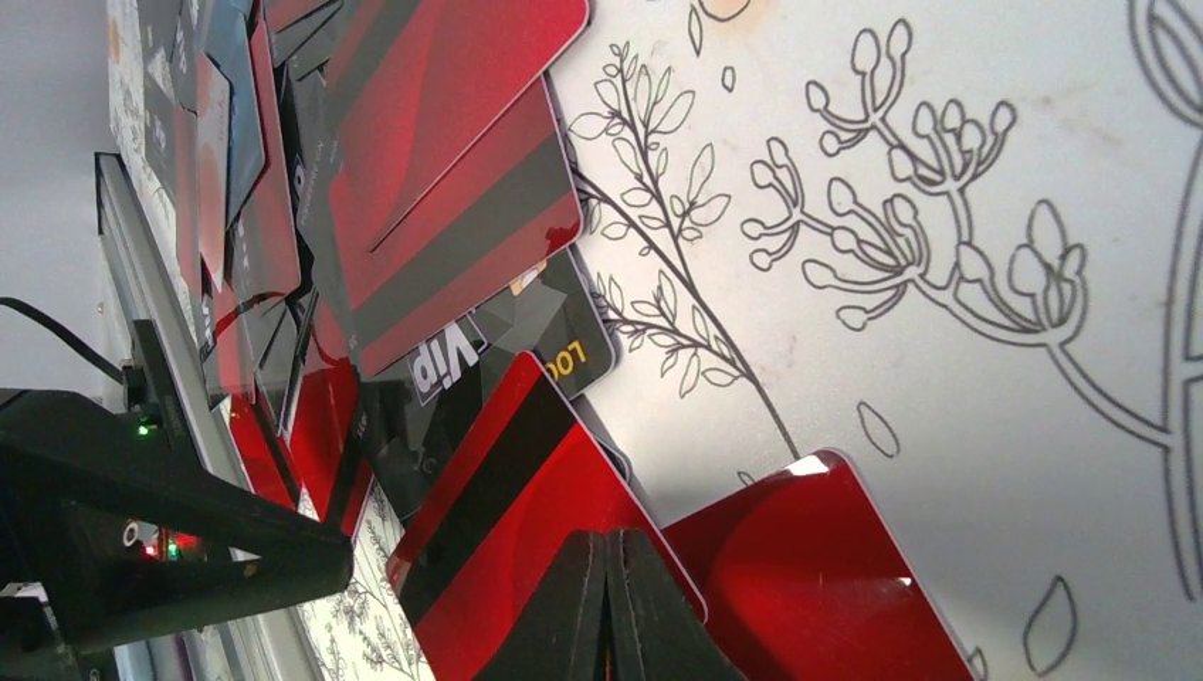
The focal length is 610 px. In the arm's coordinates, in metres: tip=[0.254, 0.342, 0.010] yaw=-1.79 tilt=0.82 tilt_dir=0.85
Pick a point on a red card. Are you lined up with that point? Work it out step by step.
Red card: at (528, 485)
Where the gripper would land if it went straight down: (634, 554)
Offset right in the picture ≈ -0.025 m
Offset up in the picture ≈ 0.007 m
Picture right, in the arm's axes = (cos(yaw), sin(yaw)) = (cos(-1.79), sin(-1.79)) = (-0.217, -0.976)
Picture up, in the arm's axes = (-sin(yaw), cos(yaw)) = (0.976, -0.217)
Move = offset right * picture right + offset up * picture up = -0.025 * (-0.217, -0.976) + 0.007 * (0.976, -0.217) = (0.012, 0.023) m
Goal = tip + move = (0.254, 0.342) + (0.012, 0.023) = (0.266, 0.365) m
Distance to move = sqrt(0.012^2 + 0.023^2) = 0.026 m
Lined up (within 0.02 m)? 0.026 >= 0.02, so no
